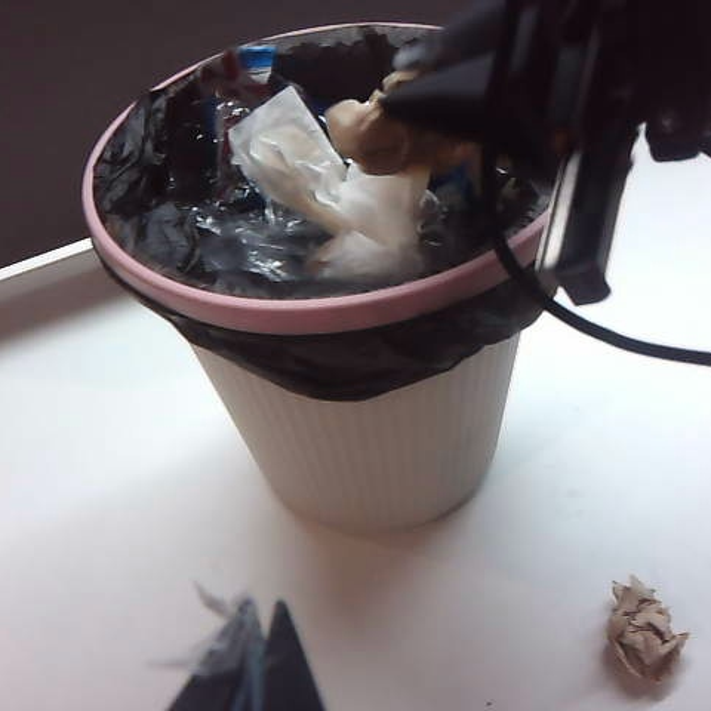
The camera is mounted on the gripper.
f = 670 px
Operator: Suppose the robot picks up the beige wad at [378, 137], then the bag liner at [157, 208]. Which way does its hand move between the picks, left or right? Format: JSON
Robot: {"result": "left"}
Operator: If you cut the picture in two and binned the half with the bag liner at [157, 208], which half, left or right, did you bin? Format: JSON
Robot: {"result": "left"}
